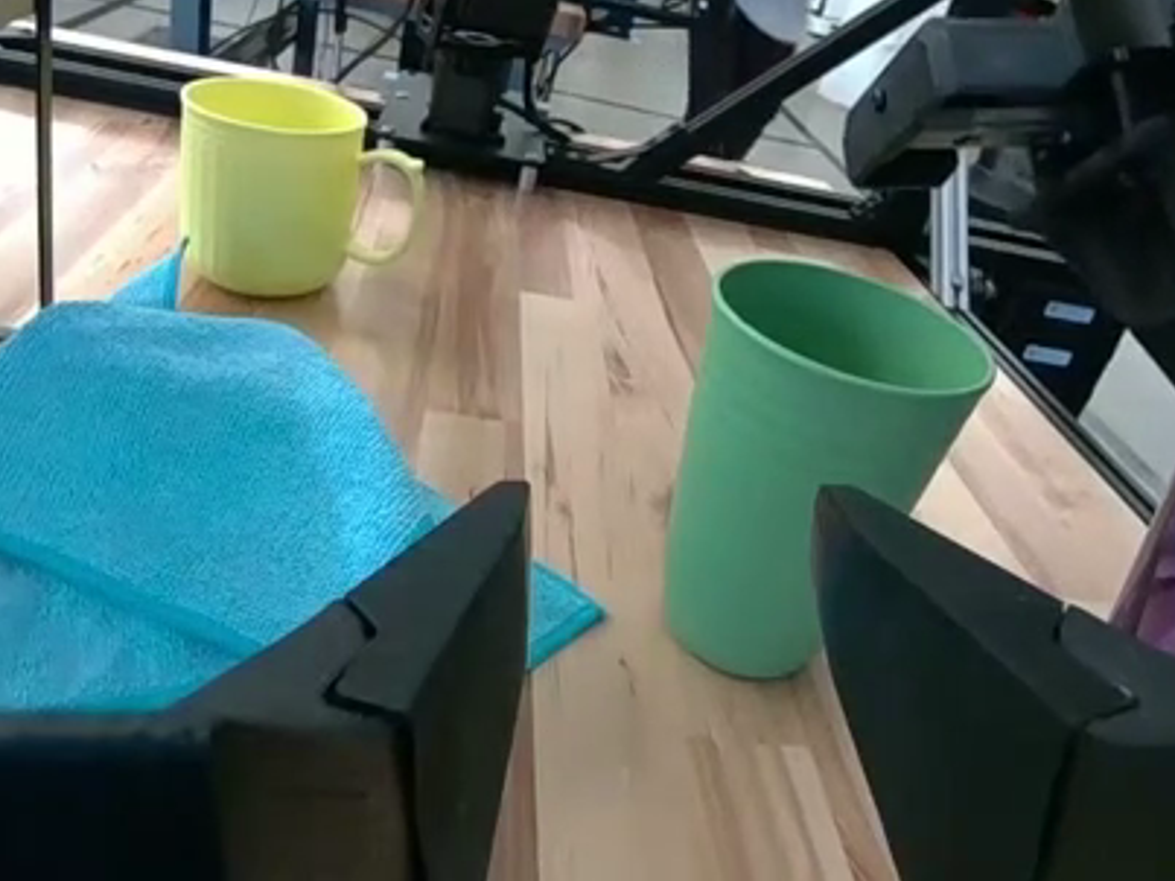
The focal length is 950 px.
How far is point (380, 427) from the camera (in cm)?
29.2
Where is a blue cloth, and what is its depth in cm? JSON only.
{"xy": [100, 520], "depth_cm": 28.0}
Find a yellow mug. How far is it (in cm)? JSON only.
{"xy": [272, 182], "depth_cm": 43.6}
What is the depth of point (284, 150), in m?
0.428
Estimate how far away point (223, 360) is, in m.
0.300
